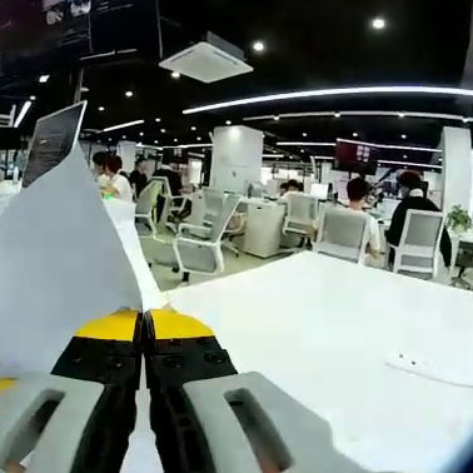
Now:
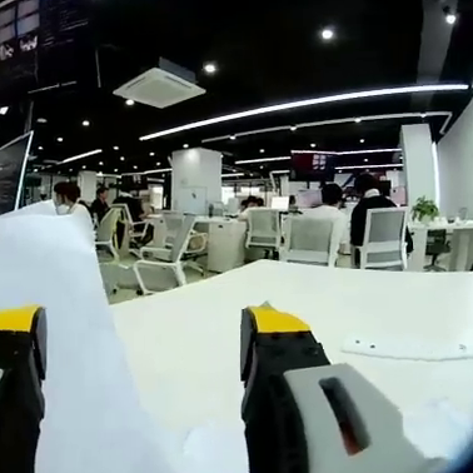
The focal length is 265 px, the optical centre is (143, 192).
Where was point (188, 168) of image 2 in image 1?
[229, 145]
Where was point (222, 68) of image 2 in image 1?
[270, 47]
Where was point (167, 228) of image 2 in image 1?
[205, 205]
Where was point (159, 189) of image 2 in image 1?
[198, 164]
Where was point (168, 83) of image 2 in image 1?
[216, 58]
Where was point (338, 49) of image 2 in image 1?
[387, 40]
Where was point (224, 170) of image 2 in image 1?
[265, 151]
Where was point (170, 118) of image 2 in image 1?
[215, 93]
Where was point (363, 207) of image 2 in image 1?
[404, 206]
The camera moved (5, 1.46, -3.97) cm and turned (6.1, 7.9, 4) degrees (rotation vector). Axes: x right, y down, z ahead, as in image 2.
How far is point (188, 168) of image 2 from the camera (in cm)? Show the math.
Match in image 1: (229, 145)
Lens distortion: small
Without the rotation = (229, 145) rotated by (-6.1, -7.9, -4) degrees = (187, 170)
Disparity in y = 170 − 168 = 2 px, too small to triangulate
Estimated depth ≈ 504.6 cm
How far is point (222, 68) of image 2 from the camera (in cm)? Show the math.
Match in image 1: (270, 47)
Lens distortion: too large to triangulate
Estimated depth ≈ 318.9 cm
